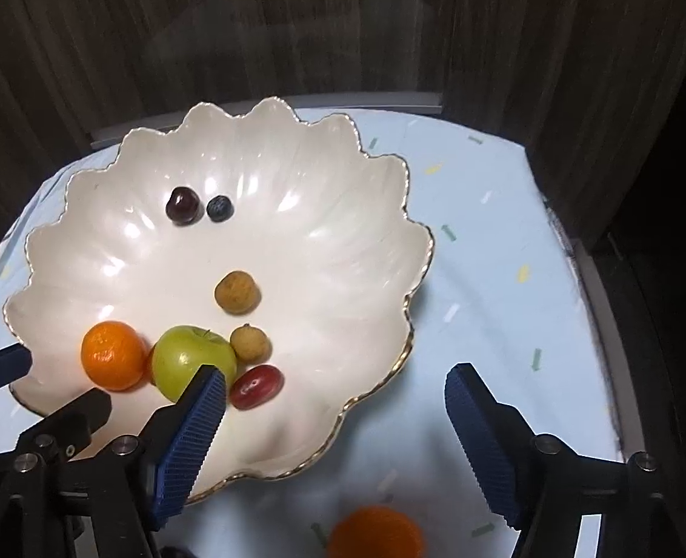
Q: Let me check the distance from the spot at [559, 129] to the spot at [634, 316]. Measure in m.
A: From the spot at [559, 129] to the spot at [634, 316] it is 0.390 m.
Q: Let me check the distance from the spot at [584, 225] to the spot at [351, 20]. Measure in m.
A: From the spot at [584, 225] to the spot at [351, 20] it is 0.647 m.
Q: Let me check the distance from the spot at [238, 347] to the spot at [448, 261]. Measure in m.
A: From the spot at [238, 347] to the spot at [448, 261] it is 0.155 m.
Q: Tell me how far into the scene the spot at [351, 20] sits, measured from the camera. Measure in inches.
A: The range from the camera to the spot at [351, 20] is 15.4 in.
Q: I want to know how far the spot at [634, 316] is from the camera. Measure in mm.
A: The spot at [634, 316] lies at roughly 569 mm from the camera.
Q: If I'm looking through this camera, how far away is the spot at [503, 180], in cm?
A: The spot at [503, 180] is at a depth of 29.5 cm.
